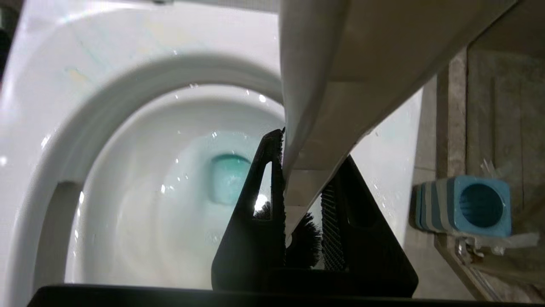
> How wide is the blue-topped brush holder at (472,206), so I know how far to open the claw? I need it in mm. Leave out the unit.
99
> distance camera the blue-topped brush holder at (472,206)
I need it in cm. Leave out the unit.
48.8
